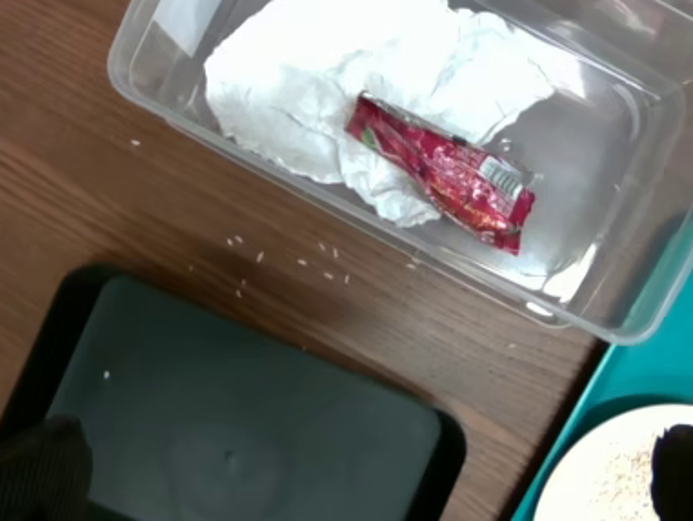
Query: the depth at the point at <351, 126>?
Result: 37.2 centimetres
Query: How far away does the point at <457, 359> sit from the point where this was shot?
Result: 40.4 centimetres
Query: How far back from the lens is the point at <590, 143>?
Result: 39.6 centimetres
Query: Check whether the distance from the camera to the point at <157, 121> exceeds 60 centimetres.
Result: No
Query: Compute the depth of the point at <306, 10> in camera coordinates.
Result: 38.3 centimetres
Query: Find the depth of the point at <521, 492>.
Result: 40.3 centimetres
